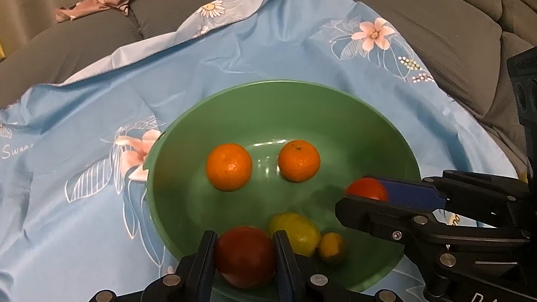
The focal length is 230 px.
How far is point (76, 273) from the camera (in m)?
0.18
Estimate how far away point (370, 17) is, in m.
0.41
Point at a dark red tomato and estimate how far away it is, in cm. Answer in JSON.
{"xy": [244, 251], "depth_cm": 10.1}
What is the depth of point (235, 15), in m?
0.44
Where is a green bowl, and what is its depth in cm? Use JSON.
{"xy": [259, 116], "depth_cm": 23.7}
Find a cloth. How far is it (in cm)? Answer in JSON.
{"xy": [66, 168], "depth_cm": 26.0}
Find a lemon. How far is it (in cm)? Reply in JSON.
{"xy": [303, 232], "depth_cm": 17.0}
